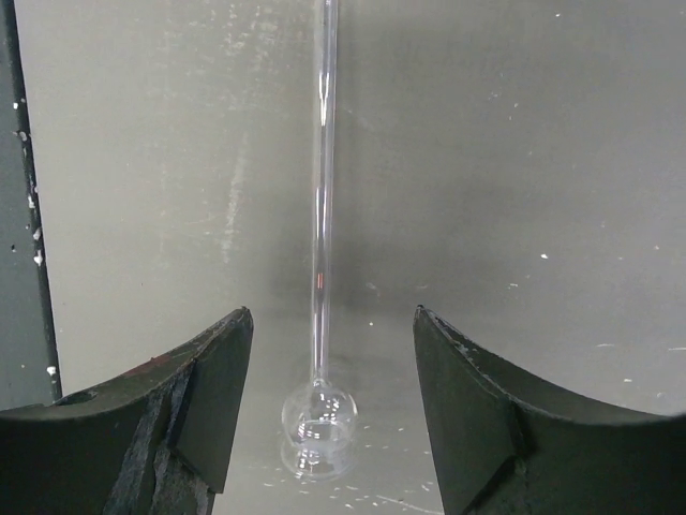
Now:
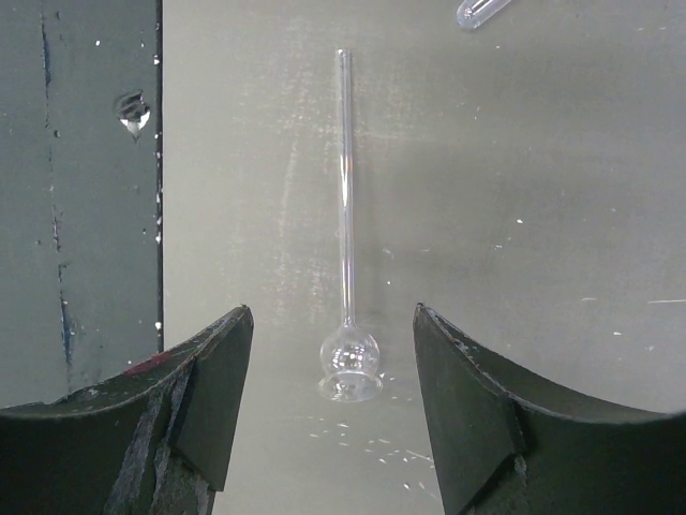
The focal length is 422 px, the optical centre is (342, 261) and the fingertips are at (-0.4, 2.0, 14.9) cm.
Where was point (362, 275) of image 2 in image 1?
[337, 317]
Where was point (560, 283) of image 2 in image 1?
[577, 328]
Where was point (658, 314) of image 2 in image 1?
[675, 362]
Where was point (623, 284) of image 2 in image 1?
[646, 330]
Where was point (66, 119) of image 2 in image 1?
out of view
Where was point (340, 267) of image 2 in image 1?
[310, 306]
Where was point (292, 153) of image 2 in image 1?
[241, 149]
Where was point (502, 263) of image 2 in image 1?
[514, 304]
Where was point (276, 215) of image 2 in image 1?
[217, 234]
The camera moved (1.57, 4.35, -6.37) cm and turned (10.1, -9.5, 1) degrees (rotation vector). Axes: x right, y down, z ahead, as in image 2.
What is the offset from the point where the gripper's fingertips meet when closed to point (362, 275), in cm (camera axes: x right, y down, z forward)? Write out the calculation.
Match in image 1: (337, 317)
Lens distortion: small
Corrected for the turn = (337, 317) rotated by (-10.1, 9.5, -1) degrees = (411, 396)
Disparity in y = 396 − 275 = 121 px
Pixels from centre = 396 − 261 = 135 px
Depth = (focal length × move down − pixels from centre × move ahead) ÷ disparity = (422 × 4.35 − 135 × (-6.37)) ÷ 121 = (1835.7 − (-859.95)) ÷ 121 = 2695.65 ÷ 121 = 22.3 cm
Right of the camera = (x − centre x) × depth ÷ focal length = (362 − 342) × 22.3 ÷ 422 = 1.1 cm
Down from the camera = (y − centre y) × depth ÷ focal length = (275 − 261) × 22.3 ÷ 422 = 0.7 cm
Offset = (right, down, depth) − fingertips = (1.1, 0.7, 22.3) − (-0.4, 2.0, 14.9) = (1.5, -1.3, 7.4) cm
Would the fingertips close on that exact spot? no
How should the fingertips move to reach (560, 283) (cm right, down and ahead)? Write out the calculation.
Match in image 1: (577, 328)
Lens distortion: small
Corrected for the turn = (577, 328) rotated by (-10.1, 9.5, -1) degrees = (696, 415)
Disparity in x = 696 − 560 = 136 px
Pixels from centre = 696 − 342 = 354 px
Depth = (focal length × move right − pixels from centre × move ahead) ÷ disparity = (422 × 1.57 − 354 × (-6.37)) ÷ 136 = (662.54 − (-2254.98)) ÷ 136 = 2917.52 ÷ 136 = 21.5 cm
Right of the camera = (x − centre x) × depth ÷ focal length = (560 − 342) × 21.5 ÷ 422 = 11.1 cm
Down from the camera = (y − centre y) × depth ÷ focal length = (283 − 261) × 21.5 ÷ 422 = 1.1 cm
Offset = (right, down, depth) − fingertips = (11.1, 1.1, 21.5) − (-0.4, 2.0, 14.9) = (11.5, -0.9, 6.6) cm
Would the fingertips close on that exact spot? no
